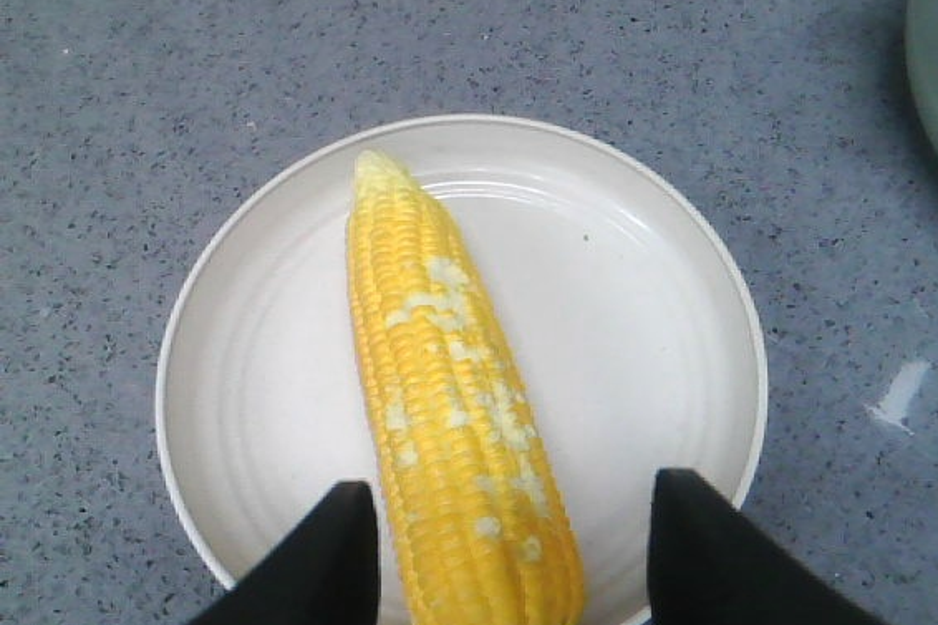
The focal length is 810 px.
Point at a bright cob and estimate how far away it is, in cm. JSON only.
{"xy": [484, 541], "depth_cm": 20.4}
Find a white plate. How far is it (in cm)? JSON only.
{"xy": [623, 300], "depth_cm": 28.6}
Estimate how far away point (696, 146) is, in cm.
32.8
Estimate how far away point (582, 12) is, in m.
0.36
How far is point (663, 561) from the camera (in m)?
0.11
